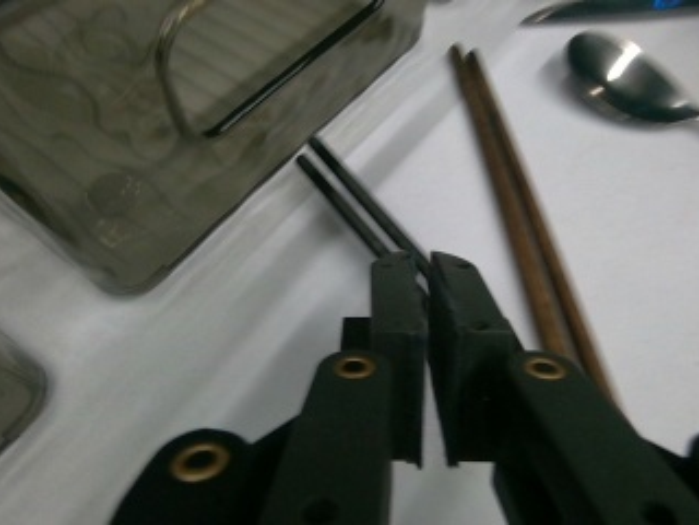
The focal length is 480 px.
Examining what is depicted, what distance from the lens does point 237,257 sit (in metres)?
0.14

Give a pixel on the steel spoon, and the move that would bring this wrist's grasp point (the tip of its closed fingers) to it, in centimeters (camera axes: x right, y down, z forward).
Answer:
(625, 86), offset (8.3, -7.1, 5.1)

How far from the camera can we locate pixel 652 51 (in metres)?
0.19

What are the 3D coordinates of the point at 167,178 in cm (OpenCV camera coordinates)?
(-4.2, -2.0, 11.2)

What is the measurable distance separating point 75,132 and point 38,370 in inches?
2.38

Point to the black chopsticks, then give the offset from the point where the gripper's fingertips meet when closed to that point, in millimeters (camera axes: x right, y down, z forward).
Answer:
(357, 202), offset (-14, -26, 35)

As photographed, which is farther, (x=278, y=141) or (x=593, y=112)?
(x=593, y=112)

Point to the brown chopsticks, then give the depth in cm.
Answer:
(520, 208), 14.5 cm

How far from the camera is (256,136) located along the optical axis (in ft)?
0.43

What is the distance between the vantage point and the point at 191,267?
0.14m

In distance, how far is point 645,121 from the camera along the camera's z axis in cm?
16.4

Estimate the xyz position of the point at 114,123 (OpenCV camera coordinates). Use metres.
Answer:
(-0.045, -0.027, 0.093)

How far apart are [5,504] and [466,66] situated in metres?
0.19

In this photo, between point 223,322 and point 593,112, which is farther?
point 593,112

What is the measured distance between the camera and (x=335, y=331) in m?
0.13

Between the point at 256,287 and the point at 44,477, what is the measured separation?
6.4 cm

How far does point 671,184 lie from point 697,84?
6.0 cm

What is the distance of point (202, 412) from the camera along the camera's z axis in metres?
0.12

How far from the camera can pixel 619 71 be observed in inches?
6.46

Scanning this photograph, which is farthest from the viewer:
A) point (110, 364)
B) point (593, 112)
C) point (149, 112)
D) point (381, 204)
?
point (593, 112)
